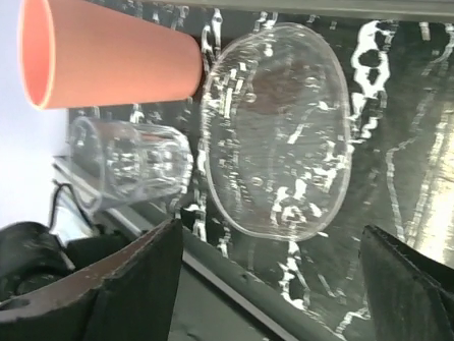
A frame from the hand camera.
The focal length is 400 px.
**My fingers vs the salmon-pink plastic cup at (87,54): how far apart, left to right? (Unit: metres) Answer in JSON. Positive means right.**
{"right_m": -0.128}

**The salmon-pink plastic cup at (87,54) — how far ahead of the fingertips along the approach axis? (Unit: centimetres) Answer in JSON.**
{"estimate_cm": 16.7}

